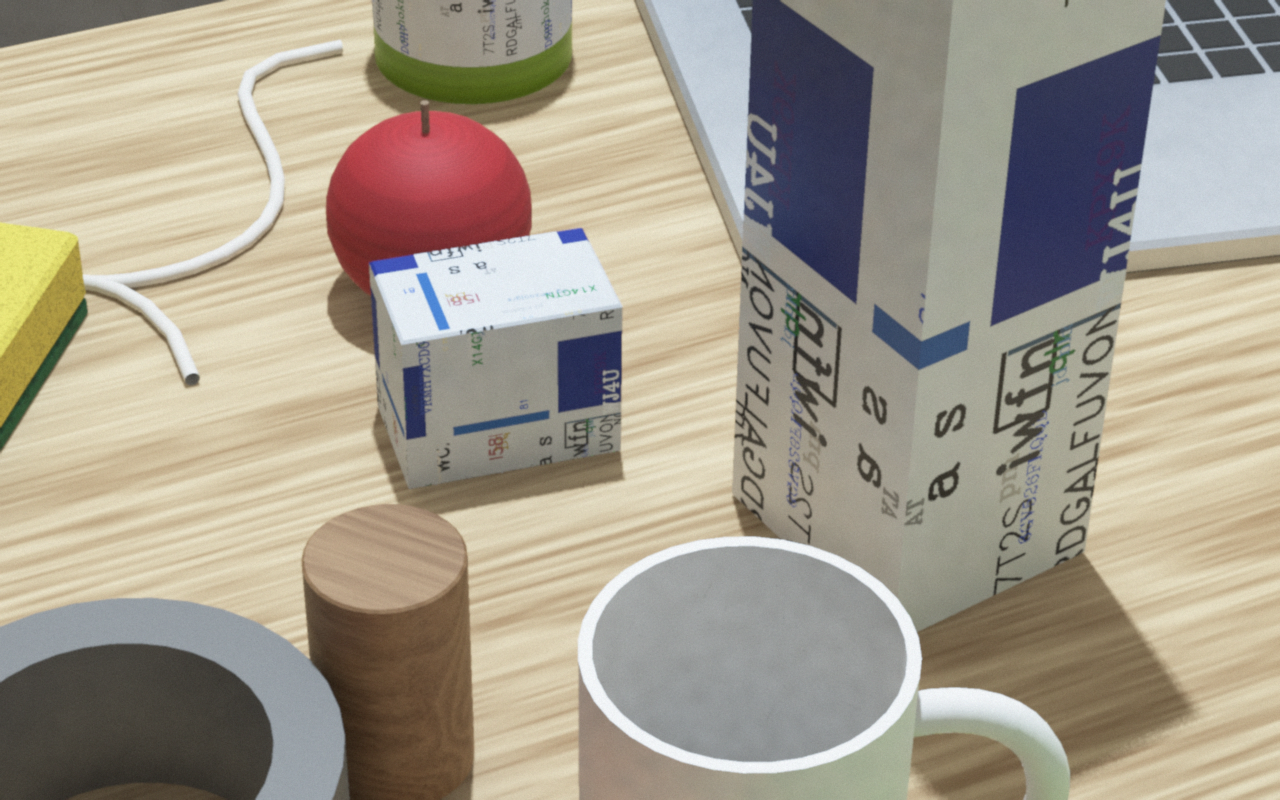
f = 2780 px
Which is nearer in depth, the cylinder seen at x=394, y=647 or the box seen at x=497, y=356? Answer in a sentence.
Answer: The cylinder is closest.
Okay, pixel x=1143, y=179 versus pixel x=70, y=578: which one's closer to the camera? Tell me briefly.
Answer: Pixel x=70, y=578, I think.
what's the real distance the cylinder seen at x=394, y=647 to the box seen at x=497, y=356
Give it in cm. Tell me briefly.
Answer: Looks like 13.5 cm.
